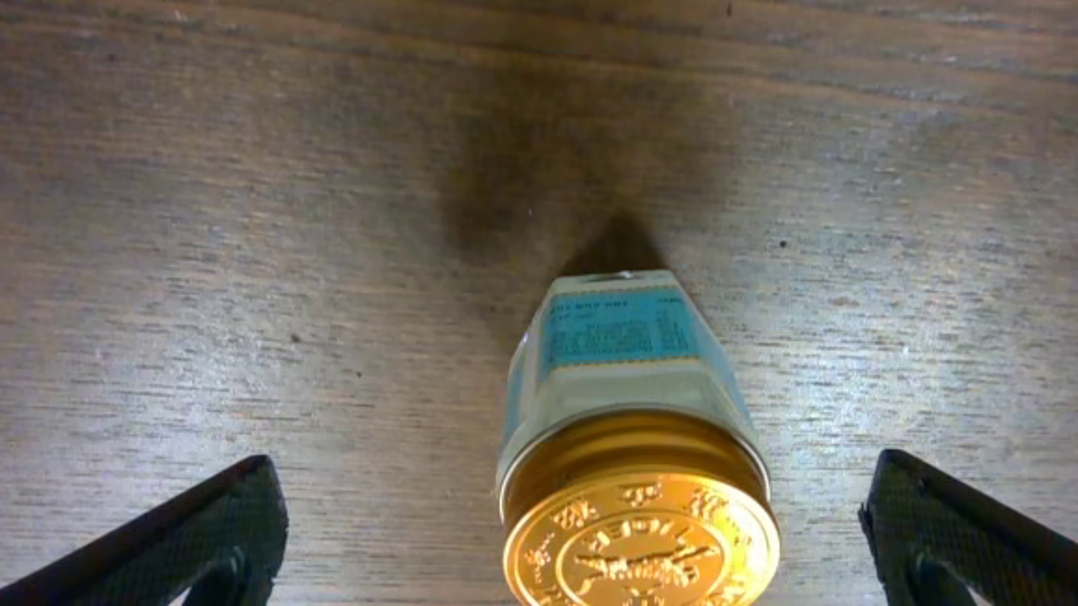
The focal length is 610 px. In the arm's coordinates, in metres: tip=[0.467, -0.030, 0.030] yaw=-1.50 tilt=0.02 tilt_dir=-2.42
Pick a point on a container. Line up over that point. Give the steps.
Container: pixel (631, 467)
Spot straight below the gripper: (575, 485)
Offset right in the image: about 0.007 m
Offset up in the image: about 0.017 m
Image right, in the arm's axes = (cos(yaw), sin(yaw)) = (cos(-1.50), sin(-1.50)) = (0.071, -0.997)
Image up, in the arm's axes = (-sin(yaw), cos(yaw)) = (0.997, 0.071)
Move = offset right * image right + offset up * image up = 0.007 * (0.071, -0.997) + 0.017 * (0.997, 0.071) = (0.017, -0.006) m
Target = tip + move = (0.467, -0.030) + (0.017, -0.006) = (0.484, -0.036) m
Length of the move = sqrt(0.017^2 + (-0.006)^2) = 0.018 m
Lined up before the move (within 0.02 m)? 0.018 < 0.02, so yes
